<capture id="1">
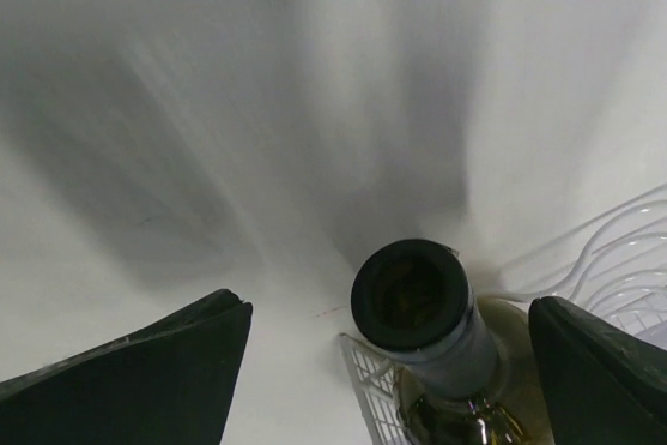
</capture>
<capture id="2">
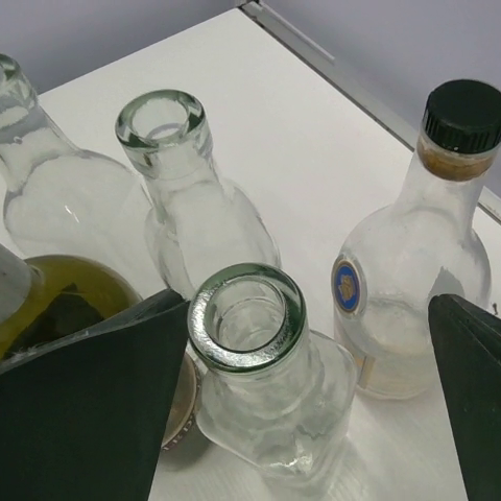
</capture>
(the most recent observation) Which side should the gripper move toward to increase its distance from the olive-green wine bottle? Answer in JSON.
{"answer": "right"}
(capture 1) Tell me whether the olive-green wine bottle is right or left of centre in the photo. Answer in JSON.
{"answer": "right"}
